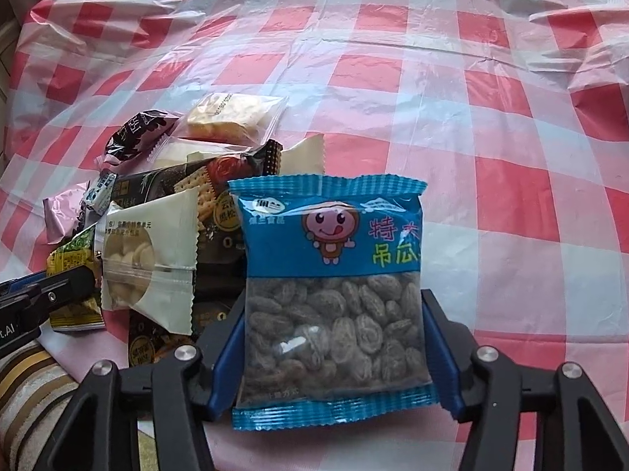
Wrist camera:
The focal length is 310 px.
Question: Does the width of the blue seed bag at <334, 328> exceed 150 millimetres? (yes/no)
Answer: no

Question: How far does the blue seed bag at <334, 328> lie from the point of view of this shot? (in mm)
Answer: roughly 99 millimetres

